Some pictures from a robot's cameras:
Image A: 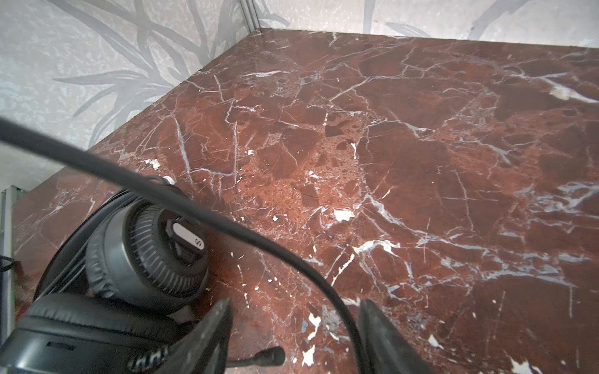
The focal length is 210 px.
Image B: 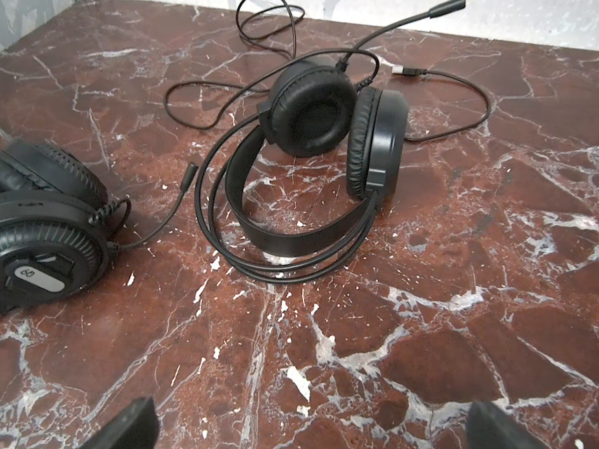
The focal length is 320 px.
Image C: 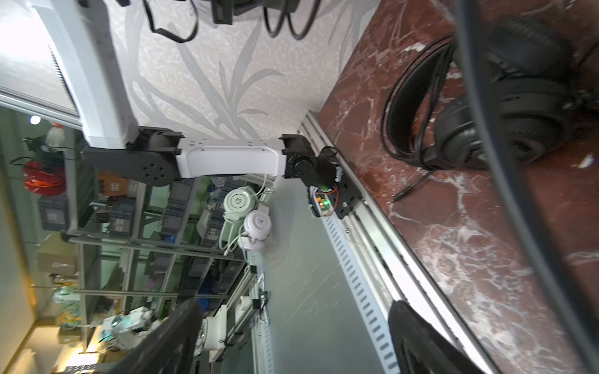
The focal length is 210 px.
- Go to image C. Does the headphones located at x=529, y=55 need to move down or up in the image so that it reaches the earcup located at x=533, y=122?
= down
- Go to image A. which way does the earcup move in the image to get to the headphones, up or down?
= up
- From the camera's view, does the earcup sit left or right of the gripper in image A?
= left
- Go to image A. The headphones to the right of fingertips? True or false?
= false
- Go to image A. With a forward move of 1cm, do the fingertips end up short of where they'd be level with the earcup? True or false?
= true
